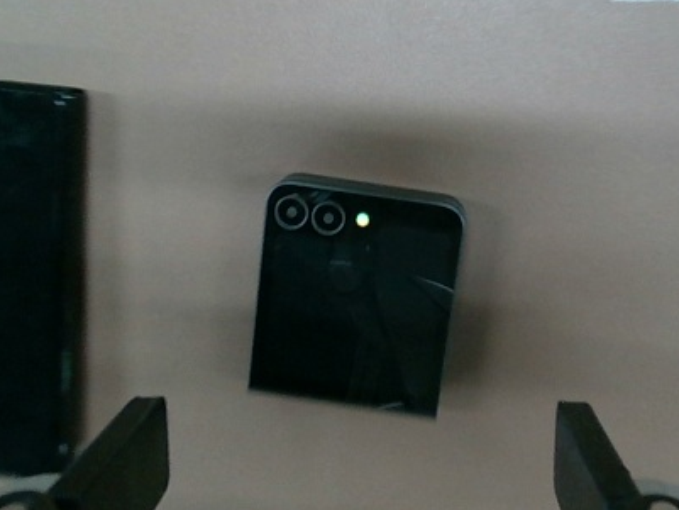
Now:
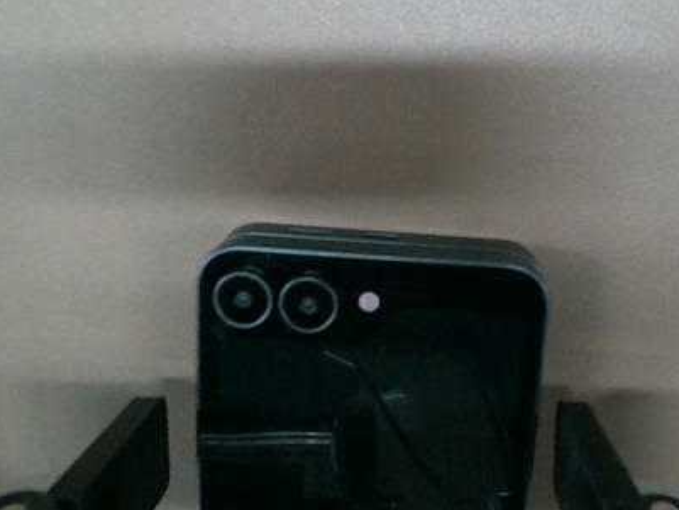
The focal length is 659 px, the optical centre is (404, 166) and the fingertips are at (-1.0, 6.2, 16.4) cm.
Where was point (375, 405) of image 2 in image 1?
[361, 279]
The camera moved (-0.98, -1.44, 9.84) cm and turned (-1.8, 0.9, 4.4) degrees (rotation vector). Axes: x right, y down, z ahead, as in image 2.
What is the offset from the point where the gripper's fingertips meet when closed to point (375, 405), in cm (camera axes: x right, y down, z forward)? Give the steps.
Match in image 1: (361, 279)
Lens distortion: small
With the camera's turn undone = (361, 279) rotated by (1.8, -0.9, -4.4) degrees = (359, 261)
Shift in y = 261 - 405 = -144 px
Pixels from centre = 261 - 166 = 95 px
Depth = (focal length * move down - pixels from centre * move ahead) / shift = (659 * (-1.44) - 95 * 9.84) / (-144) = (-948.96 - 934.8) / (-144) = -1883.76 / (-144) = 13.1 cm
Right of the camera = (x - centre x) * depth / focal length = (375 - 404) * 13.1 / 659 = -0.6 cm
Down from the camera = (y - centre y) * depth / focal length = (405 - 166) * 13.1 / 659 = 4.8 cm
Offset = (right, down, depth) - fingertips = (-0.6, 4.8, 13.1) - (-1.0, 6.2, 16.4) = (0.4, -1.4, -3.3) cm
Would closing now pinch that exact spot? maybe
